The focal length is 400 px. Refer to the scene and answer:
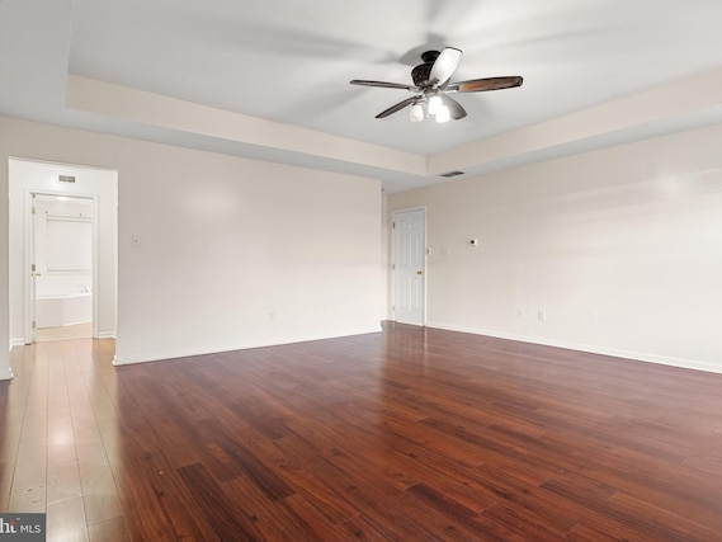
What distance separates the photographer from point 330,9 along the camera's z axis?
8.53 feet

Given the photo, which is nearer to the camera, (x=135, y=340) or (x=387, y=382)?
(x=387, y=382)

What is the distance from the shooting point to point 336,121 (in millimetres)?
4635

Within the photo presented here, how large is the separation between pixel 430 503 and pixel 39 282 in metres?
8.87

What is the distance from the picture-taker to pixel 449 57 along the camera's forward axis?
9.09 feet

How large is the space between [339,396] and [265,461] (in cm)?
113

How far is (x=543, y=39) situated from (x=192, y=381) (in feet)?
13.4

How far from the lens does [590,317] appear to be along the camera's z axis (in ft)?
16.3

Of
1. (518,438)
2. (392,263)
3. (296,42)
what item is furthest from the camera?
(392,263)

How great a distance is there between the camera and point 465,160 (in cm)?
559

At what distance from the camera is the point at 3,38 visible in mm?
2515

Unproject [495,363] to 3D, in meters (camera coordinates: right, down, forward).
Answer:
(1.49, 1.03, 4.41)

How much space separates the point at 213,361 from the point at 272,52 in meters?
3.21

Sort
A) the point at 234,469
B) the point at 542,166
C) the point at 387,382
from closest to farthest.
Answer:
the point at 234,469 < the point at 387,382 < the point at 542,166

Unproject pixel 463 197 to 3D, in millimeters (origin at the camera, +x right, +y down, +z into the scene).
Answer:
(1674, -1198, 6478)

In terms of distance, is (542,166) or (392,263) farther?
(392,263)

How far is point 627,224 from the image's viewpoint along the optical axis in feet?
15.2

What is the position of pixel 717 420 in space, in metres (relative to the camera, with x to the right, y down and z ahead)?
(2.55, 1.07, 2.83)

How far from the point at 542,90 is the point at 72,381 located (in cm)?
522

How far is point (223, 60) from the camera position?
3.26 m

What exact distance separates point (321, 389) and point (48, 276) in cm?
731

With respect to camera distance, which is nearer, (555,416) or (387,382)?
(555,416)

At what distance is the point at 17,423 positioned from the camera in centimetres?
275
